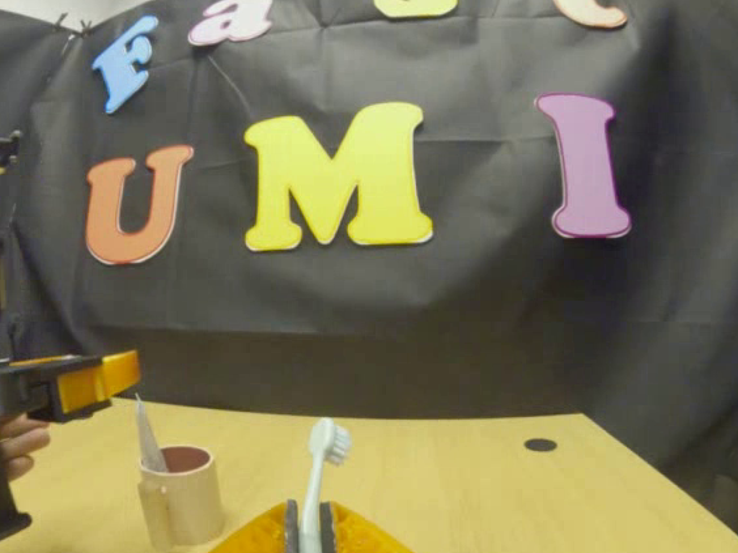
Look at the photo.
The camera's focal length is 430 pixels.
**Question:** Please tell me the depth of pixel <111, 186> as seen from the camera.
**Answer:** Roughly 904 mm.

**Question:** What's the z-distance of pixel <287, 426> from the camera?
**Answer:** 674 mm or so.

**Question:** Which one's further back, pixel <203, 143> or pixel <542, 345>?
**Answer:** Pixel <203, 143>, by depth.

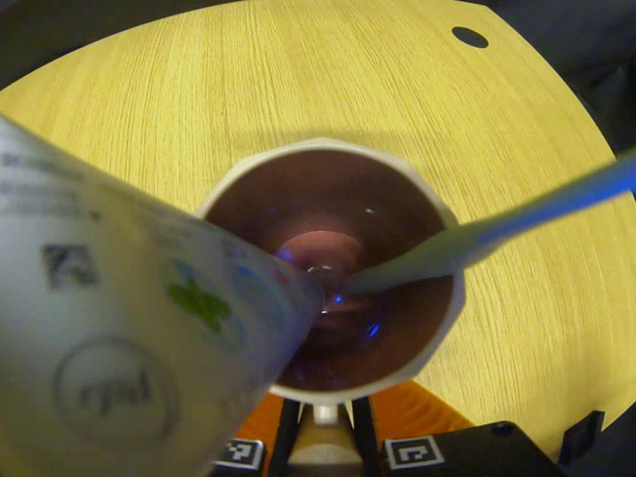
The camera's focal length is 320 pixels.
**Question:** Please tell me the depth of pixel <258, 67> as seen from the camera.
**Answer:** Roughly 297 mm.

**Question:** What's the z-distance of pixel <119, 70> from the camera?
**Answer:** 284 mm or so.

